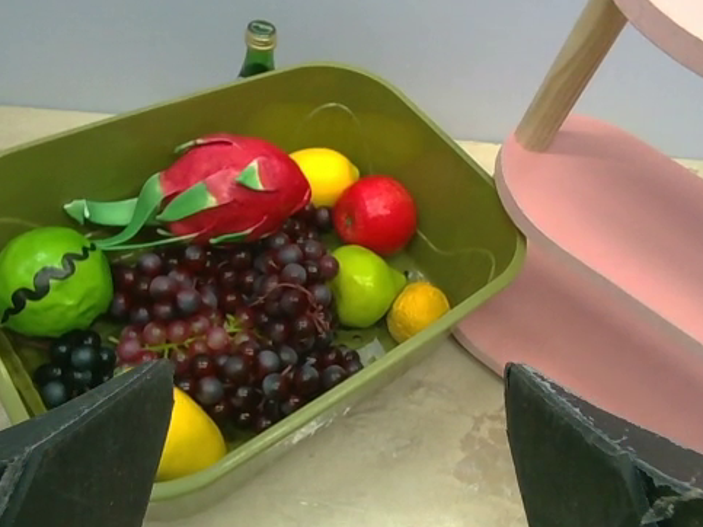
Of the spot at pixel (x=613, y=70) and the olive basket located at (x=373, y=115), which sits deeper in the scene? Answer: The spot at pixel (x=613, y=70)
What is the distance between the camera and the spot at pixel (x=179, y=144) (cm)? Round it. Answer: 49 centimeters
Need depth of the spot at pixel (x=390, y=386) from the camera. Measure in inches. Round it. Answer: 21 inches
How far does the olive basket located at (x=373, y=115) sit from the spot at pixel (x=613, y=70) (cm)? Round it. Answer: 36 centimeters
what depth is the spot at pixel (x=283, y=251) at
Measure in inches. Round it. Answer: 18 inches
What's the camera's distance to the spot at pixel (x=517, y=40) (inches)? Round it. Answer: 26 inches
